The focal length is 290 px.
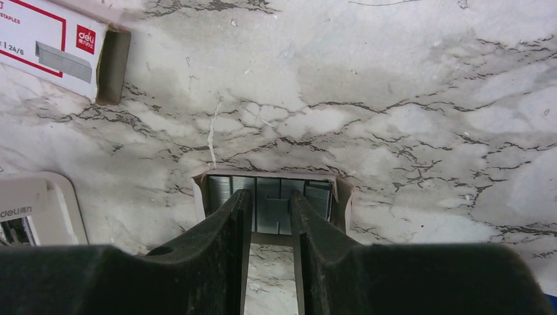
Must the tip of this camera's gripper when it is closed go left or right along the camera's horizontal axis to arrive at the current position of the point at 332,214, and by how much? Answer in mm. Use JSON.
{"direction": "right", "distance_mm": 34}

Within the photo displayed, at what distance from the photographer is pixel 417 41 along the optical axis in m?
0.126

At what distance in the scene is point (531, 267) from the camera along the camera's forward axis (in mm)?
158

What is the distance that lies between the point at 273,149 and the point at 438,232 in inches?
4.03

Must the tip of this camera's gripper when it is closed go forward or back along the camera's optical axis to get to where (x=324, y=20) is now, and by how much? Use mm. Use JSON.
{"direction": "back", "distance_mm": 22}

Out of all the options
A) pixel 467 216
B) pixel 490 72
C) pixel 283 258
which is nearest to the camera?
pixel 490 72

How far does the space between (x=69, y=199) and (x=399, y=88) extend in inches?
7.73

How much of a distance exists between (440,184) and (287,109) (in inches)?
3.48

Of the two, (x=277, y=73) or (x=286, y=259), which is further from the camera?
(x=286, y=259)

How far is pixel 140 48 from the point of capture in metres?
0.141

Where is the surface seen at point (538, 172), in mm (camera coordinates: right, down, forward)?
(128, 7, 139)

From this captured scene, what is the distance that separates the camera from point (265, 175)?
0.152 meters

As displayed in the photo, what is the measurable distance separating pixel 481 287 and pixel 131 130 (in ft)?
0.546

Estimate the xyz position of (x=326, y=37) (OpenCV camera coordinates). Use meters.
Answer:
(0.021, -0.056, 0.129)

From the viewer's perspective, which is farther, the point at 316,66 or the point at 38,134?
the point at 38,134

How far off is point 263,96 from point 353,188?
6.7 centimetres

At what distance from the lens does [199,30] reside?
13.5 centimetres

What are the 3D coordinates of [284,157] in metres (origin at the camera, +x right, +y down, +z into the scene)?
(0.002, -0.001, 0.152)

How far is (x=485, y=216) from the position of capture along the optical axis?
5.93 inches

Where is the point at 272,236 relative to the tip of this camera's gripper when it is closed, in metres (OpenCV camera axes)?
(0.001, 0.026, 0.016)

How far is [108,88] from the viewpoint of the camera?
0.141 metres

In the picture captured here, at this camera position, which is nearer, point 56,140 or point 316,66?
point 316,66

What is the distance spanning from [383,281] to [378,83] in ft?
0.391

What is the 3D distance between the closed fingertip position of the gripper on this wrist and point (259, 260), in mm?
54

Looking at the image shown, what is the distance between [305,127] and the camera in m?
0.145

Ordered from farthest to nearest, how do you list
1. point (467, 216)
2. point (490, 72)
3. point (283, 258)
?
point (283, 258) → point (467, 216) → point (490, 72)

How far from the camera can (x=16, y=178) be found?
5.57 inches
